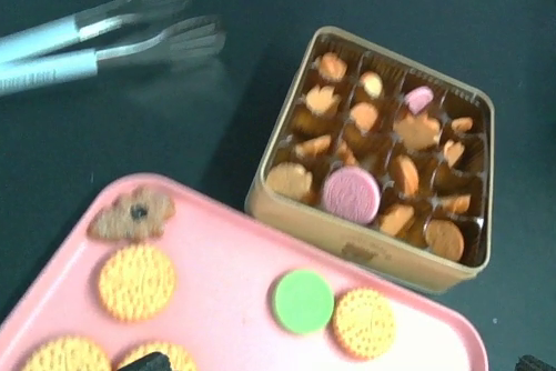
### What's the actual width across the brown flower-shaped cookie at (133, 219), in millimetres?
Maybe 33 millimetres.

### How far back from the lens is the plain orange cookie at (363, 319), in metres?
Its depth is about 0.342 metres.

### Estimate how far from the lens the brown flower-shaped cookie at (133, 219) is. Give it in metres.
The camera is 0.329 metres from the brown flower-shaped cookie at (133, 219).

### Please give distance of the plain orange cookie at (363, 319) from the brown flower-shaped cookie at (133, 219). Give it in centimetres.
They're about 17.4 centimetres apart.

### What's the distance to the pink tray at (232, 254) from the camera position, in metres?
Its depth is about 0.346 metres.

